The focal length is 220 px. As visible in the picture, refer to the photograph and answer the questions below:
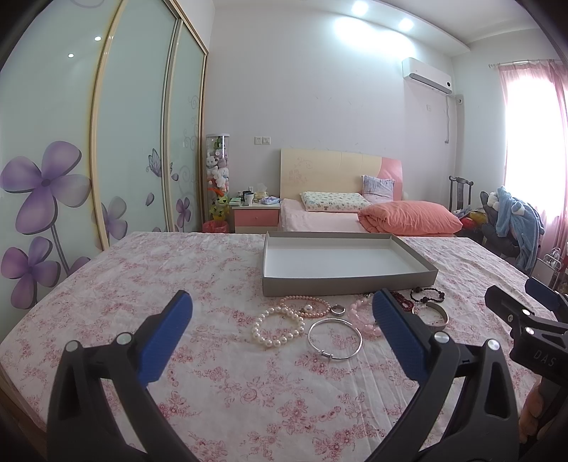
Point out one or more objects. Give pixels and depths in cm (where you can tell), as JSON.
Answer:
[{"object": "floral cloth", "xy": [231, 391], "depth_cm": 16.8}, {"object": "sliding wardrobe", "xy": [107, 142], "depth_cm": 73.9}, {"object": "orange quilt", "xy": [408, 217], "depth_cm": 125.2}, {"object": "small ring", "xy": [337, 310]}, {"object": "nightstand", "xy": [256, 217], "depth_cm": 212.2}, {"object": "thin silver bangle", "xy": [334, 339]}]

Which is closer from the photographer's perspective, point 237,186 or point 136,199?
point 136,199

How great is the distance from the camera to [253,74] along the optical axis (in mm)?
1958

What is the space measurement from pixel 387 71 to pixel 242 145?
208.8 cm

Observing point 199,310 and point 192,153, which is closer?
point 199,310

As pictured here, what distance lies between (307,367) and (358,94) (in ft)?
8.914

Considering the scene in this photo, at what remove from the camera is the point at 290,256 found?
0.460 m

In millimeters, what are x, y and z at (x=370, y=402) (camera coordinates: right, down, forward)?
(85, 167, 152)

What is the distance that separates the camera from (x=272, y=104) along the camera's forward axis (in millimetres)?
2098

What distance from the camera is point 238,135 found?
2.187 m

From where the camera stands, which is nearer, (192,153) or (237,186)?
(192,153)

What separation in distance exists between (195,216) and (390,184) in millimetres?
2210

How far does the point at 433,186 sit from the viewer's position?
2499 mm

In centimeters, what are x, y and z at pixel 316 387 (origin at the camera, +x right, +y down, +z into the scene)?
(3.3, 15.6, 17.6)

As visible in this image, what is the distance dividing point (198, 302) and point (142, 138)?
50.50 inches

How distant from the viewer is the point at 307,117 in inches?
85.22

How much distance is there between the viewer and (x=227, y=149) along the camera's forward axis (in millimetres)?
2119

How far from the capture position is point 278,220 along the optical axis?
214.6 centimetres
